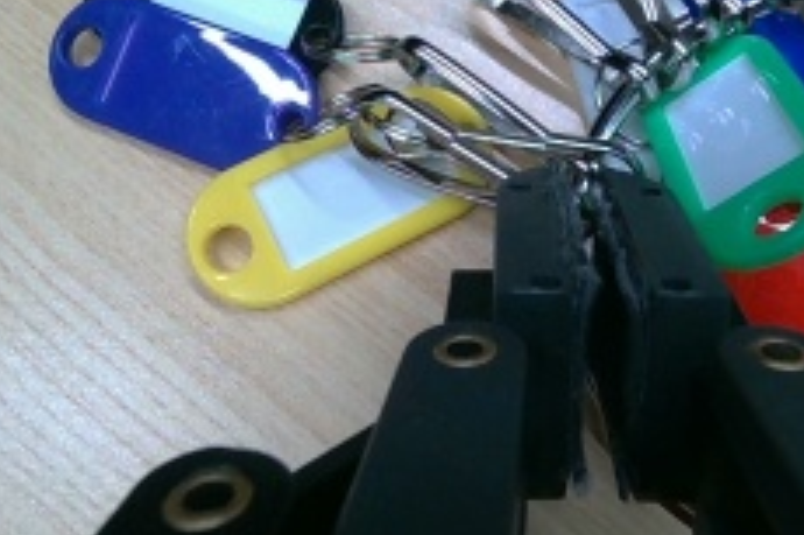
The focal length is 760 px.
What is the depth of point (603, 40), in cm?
12.6
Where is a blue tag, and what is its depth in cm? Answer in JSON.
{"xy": [169, 78], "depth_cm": 12.1}
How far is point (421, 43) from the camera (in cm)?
12.5
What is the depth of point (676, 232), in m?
0.083
